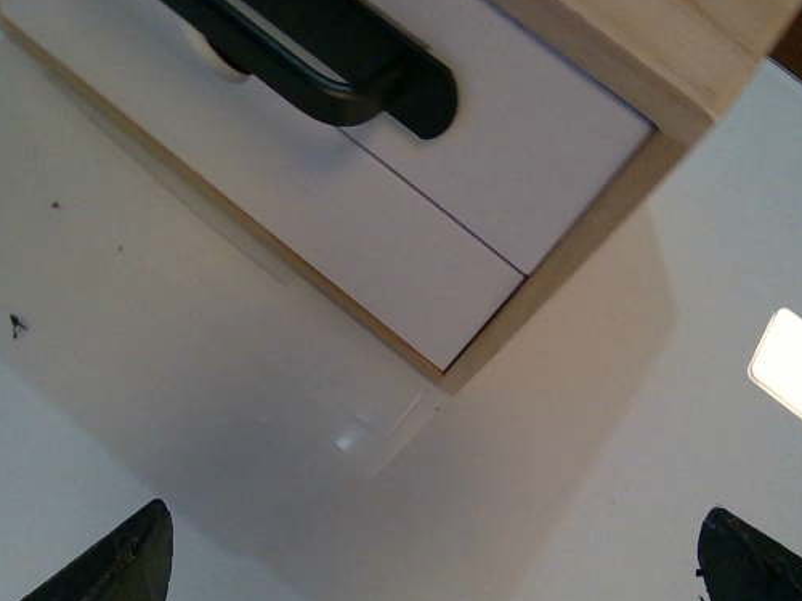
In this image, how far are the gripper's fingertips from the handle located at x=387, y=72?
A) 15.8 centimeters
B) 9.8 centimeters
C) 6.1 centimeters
A) 15.8 centimeters
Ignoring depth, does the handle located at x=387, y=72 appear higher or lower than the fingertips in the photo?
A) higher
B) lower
A) higher
